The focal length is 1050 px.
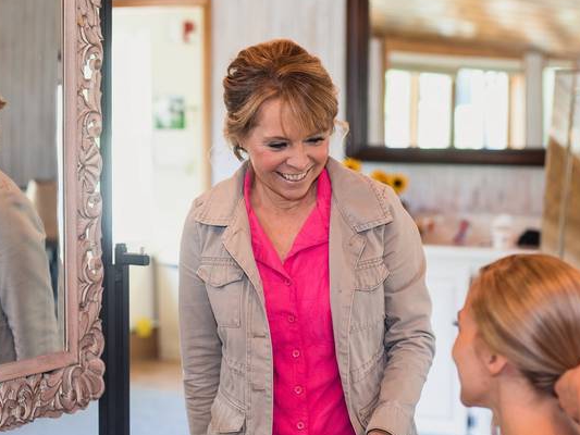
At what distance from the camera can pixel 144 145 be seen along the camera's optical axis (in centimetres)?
628

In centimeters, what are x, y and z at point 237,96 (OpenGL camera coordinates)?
(-9, 21, -181)

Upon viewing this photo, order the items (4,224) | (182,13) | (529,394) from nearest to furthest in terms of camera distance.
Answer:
(529,394) < (4,224) < (182,13)

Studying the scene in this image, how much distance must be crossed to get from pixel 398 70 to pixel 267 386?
3252 mm

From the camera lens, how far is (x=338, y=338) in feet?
5.78

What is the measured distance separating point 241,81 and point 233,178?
0.66 ft

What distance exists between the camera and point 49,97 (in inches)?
70.0

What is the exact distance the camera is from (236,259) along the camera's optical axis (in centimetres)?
178

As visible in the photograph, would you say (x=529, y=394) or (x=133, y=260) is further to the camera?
(x=133, y=260)

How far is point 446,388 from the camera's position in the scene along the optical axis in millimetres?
4388

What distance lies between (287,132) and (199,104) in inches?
171

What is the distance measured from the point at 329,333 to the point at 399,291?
150mm

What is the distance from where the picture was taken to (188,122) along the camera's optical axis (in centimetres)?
613

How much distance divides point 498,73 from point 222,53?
1442 millimetres

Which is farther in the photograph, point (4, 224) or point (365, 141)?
point (365, 141)

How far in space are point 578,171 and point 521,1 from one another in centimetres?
80

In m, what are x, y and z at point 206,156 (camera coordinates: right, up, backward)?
(-0.46, 0.33, -5.73)

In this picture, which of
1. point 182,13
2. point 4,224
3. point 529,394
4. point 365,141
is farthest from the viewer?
point 182,13

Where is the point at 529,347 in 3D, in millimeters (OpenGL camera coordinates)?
(293, -159, -1277)

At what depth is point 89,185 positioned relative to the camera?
184 cm

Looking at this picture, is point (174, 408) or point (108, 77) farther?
point (174, 408)

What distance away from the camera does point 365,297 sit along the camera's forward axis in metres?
1.78

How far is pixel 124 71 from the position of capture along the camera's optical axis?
6.33m
